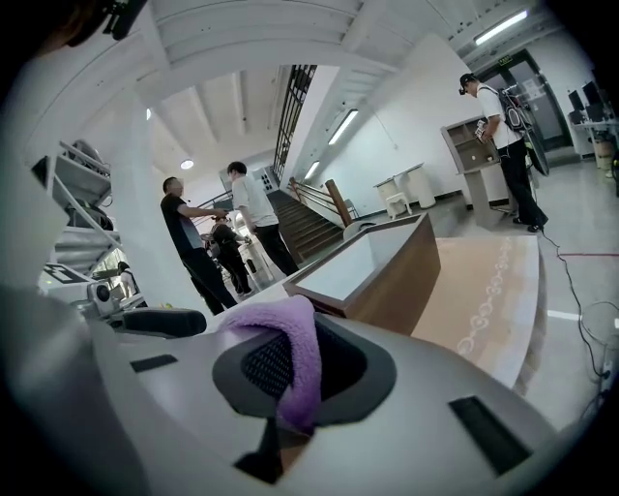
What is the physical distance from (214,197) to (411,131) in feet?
23.458

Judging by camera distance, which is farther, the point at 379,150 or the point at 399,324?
the point at 379,150

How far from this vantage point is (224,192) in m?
5.859

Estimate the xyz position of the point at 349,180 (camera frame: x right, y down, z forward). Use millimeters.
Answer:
(1152, -1883, 4079)

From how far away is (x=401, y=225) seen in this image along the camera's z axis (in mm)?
216

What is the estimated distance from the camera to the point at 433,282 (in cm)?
16.8

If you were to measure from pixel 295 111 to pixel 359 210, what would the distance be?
324.2 cm

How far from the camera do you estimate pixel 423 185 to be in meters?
2.036

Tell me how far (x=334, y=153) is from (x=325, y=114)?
1883 millimetres

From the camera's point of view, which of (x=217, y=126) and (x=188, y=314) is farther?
(x=217, y=126)

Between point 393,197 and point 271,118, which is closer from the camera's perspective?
point 393,197

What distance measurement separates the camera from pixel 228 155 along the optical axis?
5689mm

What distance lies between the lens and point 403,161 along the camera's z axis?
94.98 inches

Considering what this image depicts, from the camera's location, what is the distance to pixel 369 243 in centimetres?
27.6

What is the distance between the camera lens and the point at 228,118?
179.24 inches

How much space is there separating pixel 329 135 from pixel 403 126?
197.7 cm

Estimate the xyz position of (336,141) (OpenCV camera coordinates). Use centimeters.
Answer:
(72.1, -292.2, 366.8)

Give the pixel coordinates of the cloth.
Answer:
[291, 334]
